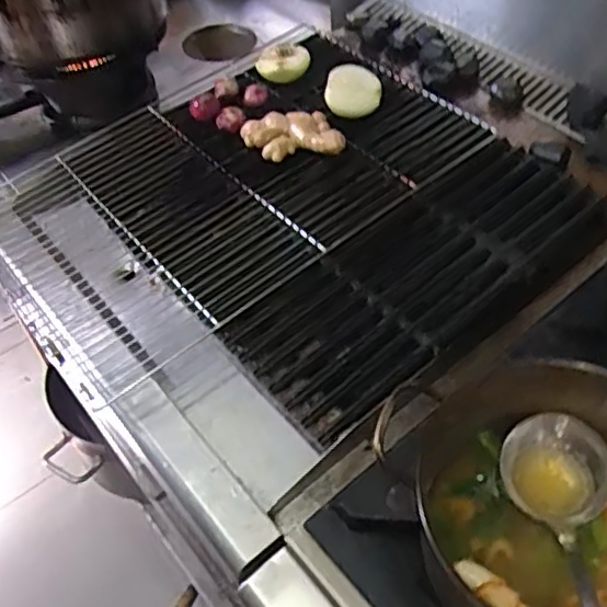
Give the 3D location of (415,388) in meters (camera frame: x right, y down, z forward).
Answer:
(0.115, 0.086, 0.688)

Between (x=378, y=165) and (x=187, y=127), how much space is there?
28.7cm

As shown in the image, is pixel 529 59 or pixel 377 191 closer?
pixel 377 191

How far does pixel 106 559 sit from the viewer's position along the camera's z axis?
1438 millimetres

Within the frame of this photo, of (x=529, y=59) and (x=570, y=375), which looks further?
(x=529, y=59)

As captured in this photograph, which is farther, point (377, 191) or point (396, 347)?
point (377, 191)

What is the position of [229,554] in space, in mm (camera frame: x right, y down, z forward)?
(-66, 224, 619)

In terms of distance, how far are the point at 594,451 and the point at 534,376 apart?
3.15 inches

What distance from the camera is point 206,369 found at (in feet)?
2.462

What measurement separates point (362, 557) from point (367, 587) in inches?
0.96

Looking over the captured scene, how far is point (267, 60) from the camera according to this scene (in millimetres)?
950

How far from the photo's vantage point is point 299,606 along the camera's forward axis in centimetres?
58.2

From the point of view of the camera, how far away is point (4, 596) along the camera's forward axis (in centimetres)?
142.8

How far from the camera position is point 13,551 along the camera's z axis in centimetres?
146.0

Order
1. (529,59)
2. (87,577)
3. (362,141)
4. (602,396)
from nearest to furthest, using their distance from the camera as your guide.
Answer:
(602,396), (362,141), (529,59), (87,577)

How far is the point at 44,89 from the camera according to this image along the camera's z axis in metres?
1.177

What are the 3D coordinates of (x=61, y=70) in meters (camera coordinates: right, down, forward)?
(-0.402, -0.389, 1.127)

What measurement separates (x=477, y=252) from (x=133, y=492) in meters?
0.825

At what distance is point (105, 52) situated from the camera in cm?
112.9

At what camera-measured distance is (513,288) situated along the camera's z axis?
29.10 inches

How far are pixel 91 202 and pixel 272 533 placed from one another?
0.498m

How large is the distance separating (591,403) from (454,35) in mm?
708

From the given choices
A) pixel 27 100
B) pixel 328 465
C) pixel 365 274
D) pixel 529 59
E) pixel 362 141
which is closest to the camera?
pixel 328 465
